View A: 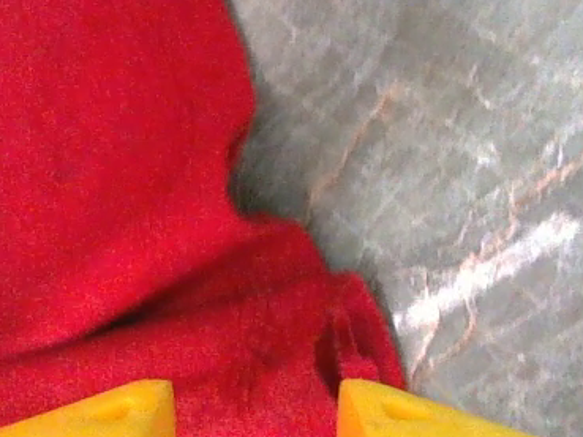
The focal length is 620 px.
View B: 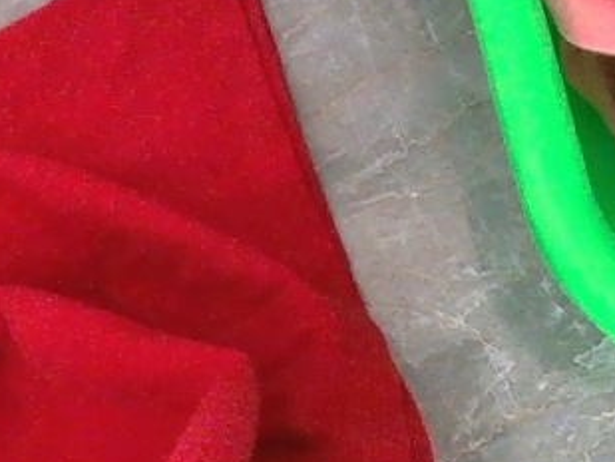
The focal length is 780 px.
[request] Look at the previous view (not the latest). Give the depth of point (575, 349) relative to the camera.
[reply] Somewhere near 15.0 cm.
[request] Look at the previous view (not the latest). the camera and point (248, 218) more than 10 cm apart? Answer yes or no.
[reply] yes
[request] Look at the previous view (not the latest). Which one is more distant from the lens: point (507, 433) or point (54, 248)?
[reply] Point (54, 248) is further away.
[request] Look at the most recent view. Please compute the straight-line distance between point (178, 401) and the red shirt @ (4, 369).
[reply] 8.0 cm or so.
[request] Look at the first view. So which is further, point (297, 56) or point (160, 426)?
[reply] point (297, 56)
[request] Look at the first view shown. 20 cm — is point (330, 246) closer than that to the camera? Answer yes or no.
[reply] yes
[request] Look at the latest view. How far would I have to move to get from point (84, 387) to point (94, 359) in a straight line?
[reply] I get 1.6 cm.
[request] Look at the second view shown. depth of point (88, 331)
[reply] Looks like 28.9 cm.
